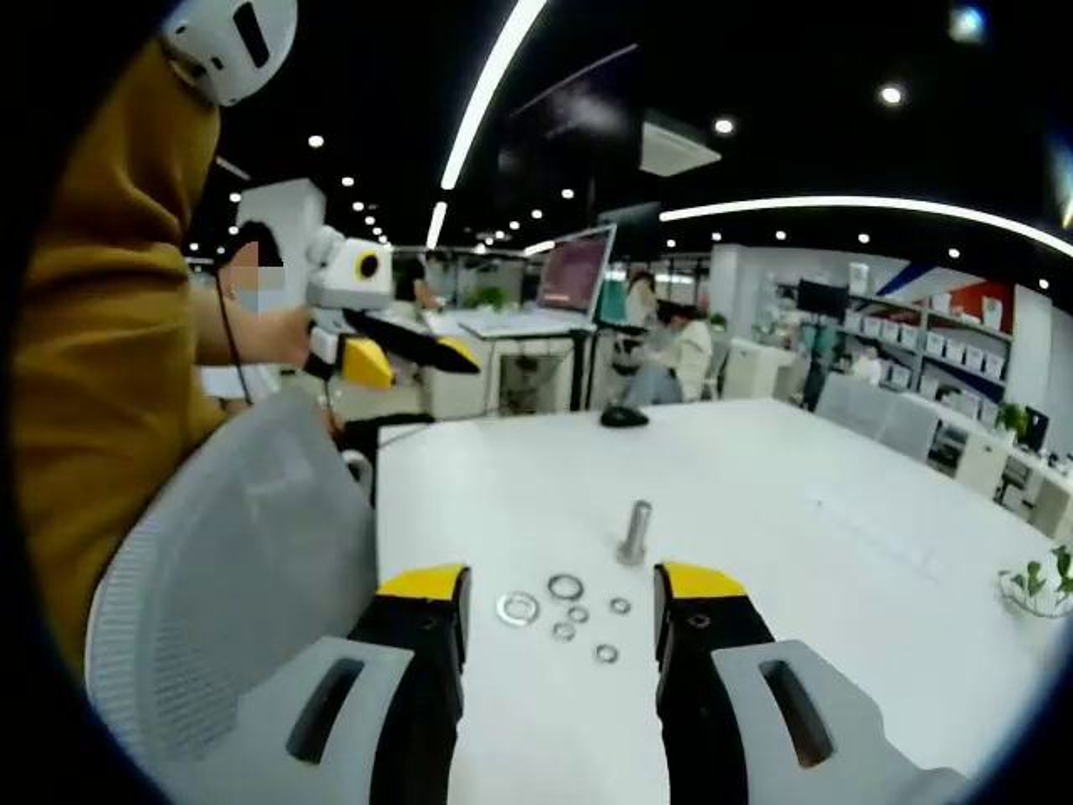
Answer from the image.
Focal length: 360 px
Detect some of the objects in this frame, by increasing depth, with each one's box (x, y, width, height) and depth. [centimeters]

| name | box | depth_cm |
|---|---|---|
| metal washer | [595, 644, 24, 20] | 22.3 |
| metal washer | [496, 592, 44, 35] | 26.5 |
| metal washer | [547, 574, 38, 28] | 29.2 |
| black computer mouse | [600, 406, 49, 23] | 68.6 |
| computer monitor | [536, 225, 79, 95] | 89.1 |

